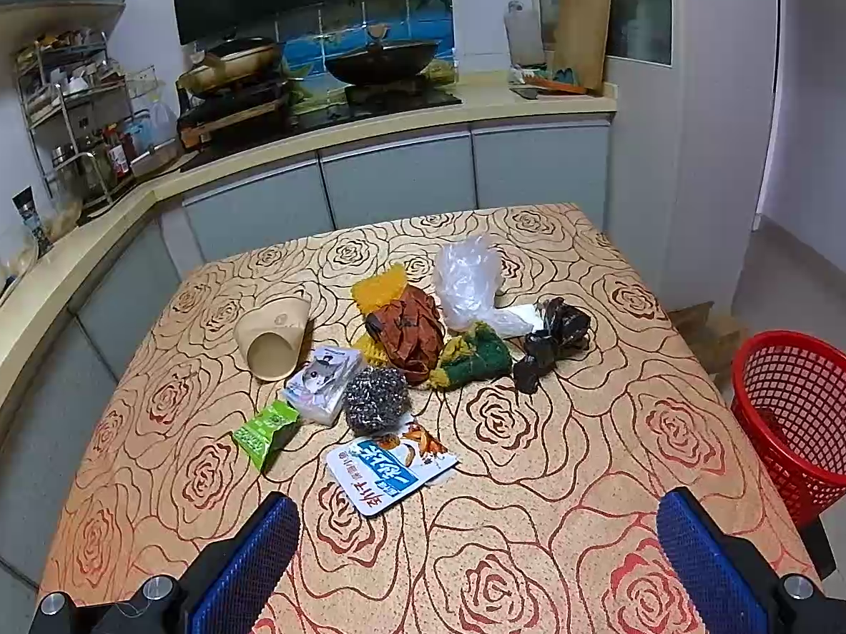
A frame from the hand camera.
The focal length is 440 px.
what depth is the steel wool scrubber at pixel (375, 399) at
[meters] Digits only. 0.325
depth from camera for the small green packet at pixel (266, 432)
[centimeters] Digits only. 32.5
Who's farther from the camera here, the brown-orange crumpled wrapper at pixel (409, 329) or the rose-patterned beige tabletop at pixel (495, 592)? brown-orange crumpled wrapper
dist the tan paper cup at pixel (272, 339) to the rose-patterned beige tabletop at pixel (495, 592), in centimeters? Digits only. 29.2
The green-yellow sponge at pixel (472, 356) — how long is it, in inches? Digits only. 2.4
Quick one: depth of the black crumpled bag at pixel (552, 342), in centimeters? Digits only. 35.9
